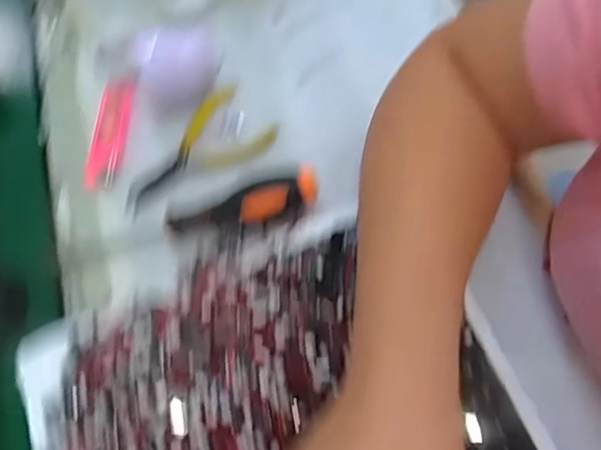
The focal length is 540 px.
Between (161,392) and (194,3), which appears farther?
(194,3)

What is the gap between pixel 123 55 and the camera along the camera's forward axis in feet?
1.323

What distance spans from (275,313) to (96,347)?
11.1 cm

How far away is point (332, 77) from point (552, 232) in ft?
0.648

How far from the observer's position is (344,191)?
35.5 centimetres

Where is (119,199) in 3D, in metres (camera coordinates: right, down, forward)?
(-0.130, -0.018, 0.393)

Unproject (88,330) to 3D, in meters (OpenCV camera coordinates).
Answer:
(-0.133, 0.066, 0.345)

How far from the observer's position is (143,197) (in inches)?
15.38

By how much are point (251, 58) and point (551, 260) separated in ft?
0.855

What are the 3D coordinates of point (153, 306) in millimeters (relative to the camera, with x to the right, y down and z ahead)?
(-90, 50, 335)

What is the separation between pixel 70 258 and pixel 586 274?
13.21 inches

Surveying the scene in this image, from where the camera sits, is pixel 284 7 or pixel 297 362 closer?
pixel 297 362

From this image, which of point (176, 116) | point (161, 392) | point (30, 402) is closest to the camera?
point (161, 392)

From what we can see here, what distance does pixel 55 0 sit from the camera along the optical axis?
0.459 metres

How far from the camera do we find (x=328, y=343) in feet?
1.027

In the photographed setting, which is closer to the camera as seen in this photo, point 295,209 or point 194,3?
point 295,209

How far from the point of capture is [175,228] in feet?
1.220

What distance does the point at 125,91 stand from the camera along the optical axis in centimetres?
39.6

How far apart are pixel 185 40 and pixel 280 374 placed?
256 millimetres

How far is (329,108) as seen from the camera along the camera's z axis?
15.88 inches

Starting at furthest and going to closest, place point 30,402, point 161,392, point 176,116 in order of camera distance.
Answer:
point 176,116
point 30,402
point 161,392

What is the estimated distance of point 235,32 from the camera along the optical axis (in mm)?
414

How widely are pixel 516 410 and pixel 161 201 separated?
265 millimetres
